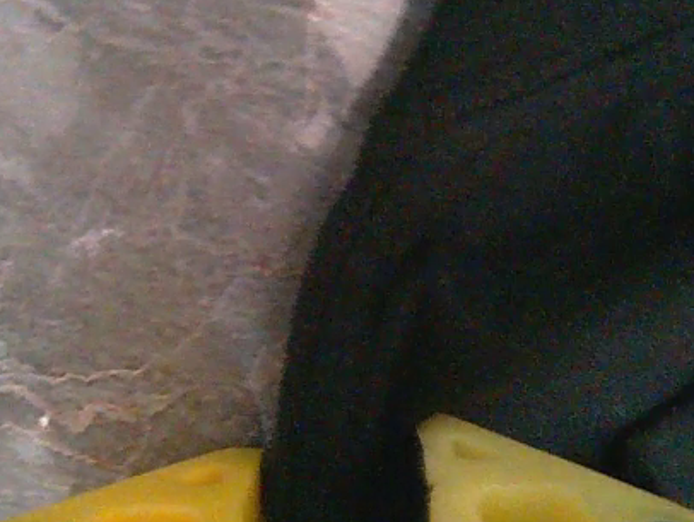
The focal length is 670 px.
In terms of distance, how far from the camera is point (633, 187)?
0.088 meters

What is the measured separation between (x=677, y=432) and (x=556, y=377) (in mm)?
26

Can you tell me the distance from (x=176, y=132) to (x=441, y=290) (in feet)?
0.121

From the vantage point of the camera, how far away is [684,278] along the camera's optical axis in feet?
0.302

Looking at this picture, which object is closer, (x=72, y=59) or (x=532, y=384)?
(x=72, y=59)

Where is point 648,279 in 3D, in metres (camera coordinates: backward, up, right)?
(-0.091, -0.002, 0.040)

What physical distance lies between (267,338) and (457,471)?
2.9 centimetres

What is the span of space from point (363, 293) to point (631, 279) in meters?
0.038

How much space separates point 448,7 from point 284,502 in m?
0.061

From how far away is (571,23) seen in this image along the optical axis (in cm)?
7.8

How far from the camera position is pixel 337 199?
0.275 feet

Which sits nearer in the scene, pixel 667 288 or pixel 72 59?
pixel 72 59

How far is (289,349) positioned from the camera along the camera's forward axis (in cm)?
8.6

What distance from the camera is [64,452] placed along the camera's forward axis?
88mm

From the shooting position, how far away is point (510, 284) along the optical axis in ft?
0.288

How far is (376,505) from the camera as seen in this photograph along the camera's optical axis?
8.4 centimetres

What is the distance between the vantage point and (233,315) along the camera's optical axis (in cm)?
8.6

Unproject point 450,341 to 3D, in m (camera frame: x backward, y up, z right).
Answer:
(-0.086, -0.010, 0.013)

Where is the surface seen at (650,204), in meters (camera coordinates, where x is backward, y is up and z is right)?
(-0.090, 0.008, 0.040)
